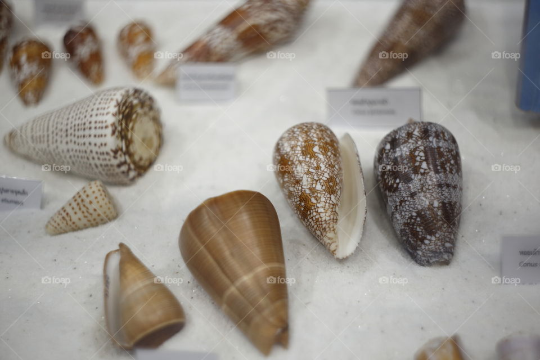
Estimate the camera's range to the gray marbled cone shell @ (422, 188). [meters] Roughly is fine. Use a full sentence.
The distance between the lens and the gray marbled cone shell @ (422, 188) is 0.34 m.
Need to know how long the label reading conus @ (373, 106) is before moving on. [meters] Roughly is fine. Use a full sentence.
From one end to the other, the label reading conus @ (373, 106) is roughly 0.05 m.
What is the real-world size of the banded brown cone shell @ (241, 263) at its longest? [meters] Roughly is fine. Use a full sentence.
The estimate for the length of the banded brown cone shell @ (241, 263) is 0.07 m.
Sanity check: how long is the gray marbled cone shell @ (422, 188) really? [meters] Roughly is fine. Use a full sentence.
The longest measurement of the gray marbled cone shell @ (422, 188) is around 0.07 m.
Which object lies further away from the lens, the banded brown cone shell @ (241, 263) or the label reading conus @ (373, 106)? Use a full sentence.
Of the two, the banded brown cone shell @ (241, 263) and the label reading conus @ (373, 106), the farther is the label reading conus.
Please give distance of the gray marbled cone shell @ (422, 188) from the label reading conus @ (373, 106). [meters] Roughly is fine. Use a full sentence.
The direct distance between the gray marbled cone shell @ (422, 188) and the label reading conus @ (373, 106) works out to 0.07 m.
Is the gray marbled cone shell @ (422, 188)'s width bigger than 0.07 m? (Y/N)
N
the banded brown cone shell @ (241, 263) broader than 0.018 m
(Y/N)
Y
